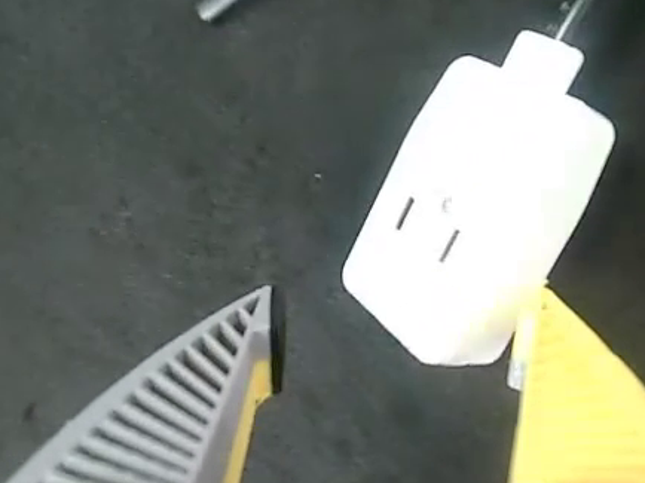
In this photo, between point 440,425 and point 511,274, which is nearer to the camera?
point 511,274

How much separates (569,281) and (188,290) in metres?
0.080

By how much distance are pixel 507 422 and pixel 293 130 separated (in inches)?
2.98

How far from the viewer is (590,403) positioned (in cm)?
9.4

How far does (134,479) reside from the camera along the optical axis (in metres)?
0.084

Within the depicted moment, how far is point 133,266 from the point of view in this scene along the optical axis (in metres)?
0.149

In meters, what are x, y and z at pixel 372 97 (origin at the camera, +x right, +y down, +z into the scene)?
(0.010, -0.029, 0.133)

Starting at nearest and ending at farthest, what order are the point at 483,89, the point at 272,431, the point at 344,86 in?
1. the point at 483,89
2. the point at 344,86
3. the point at 272,431

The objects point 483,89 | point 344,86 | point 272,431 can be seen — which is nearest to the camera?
point 483,89

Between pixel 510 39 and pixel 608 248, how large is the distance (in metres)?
0.045

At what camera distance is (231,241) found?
0.144 m

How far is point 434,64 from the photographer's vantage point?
5.11 inches

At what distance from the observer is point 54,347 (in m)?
0.156

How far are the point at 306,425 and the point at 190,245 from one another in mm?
47

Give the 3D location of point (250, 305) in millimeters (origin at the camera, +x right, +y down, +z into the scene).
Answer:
(-13, 11, 120)

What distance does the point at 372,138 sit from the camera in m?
0.135

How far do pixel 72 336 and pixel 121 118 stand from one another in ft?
0.170

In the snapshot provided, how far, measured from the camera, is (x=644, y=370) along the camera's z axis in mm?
139

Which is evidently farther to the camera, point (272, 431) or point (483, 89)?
point (272, 431)

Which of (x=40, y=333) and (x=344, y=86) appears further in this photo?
(x=40, y=333)

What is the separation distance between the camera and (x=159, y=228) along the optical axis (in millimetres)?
146

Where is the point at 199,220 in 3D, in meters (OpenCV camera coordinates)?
(-0.026, -0.004, 0.144)
